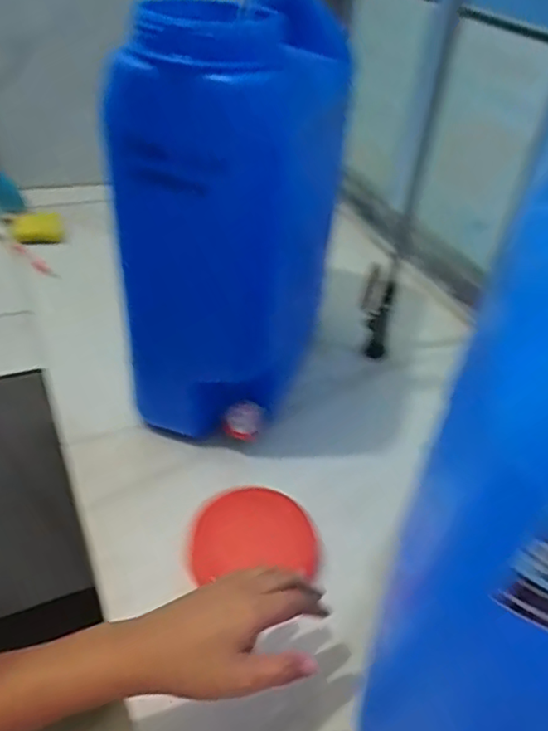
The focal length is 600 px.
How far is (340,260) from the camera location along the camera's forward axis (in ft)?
3.486

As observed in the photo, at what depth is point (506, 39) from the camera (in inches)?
26.89

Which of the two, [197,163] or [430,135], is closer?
[197,163]

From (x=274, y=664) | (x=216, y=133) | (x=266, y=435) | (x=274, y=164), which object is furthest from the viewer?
(x=266, y=435)

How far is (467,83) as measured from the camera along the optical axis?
2.337 ft

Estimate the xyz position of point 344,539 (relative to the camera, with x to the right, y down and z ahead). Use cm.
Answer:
(7.3, 18.1, 61.4)

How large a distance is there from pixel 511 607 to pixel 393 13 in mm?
1257

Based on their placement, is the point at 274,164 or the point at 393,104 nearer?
the point at 274,164

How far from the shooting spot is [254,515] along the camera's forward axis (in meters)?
0.590

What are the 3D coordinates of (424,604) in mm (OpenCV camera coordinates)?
(90, 144, 355)

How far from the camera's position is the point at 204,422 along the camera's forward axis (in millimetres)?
665

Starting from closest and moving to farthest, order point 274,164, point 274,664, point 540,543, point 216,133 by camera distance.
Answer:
1. point 540,543
2. point 274,664
3. point 216,133
4. point 274,164

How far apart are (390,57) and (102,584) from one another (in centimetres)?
103.9

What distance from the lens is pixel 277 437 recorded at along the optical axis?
2.249 feet

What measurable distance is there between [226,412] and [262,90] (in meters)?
0.321

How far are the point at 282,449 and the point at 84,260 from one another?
0.484 m

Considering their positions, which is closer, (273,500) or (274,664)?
(274,664)

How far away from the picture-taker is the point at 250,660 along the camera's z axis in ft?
1.219

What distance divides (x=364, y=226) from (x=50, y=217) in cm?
55.7

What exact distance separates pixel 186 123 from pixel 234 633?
14.69 inches

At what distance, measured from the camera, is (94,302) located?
835mm

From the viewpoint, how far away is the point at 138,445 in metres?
0.658

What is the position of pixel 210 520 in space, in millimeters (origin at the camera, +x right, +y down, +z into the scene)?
(-62, 153, 583)
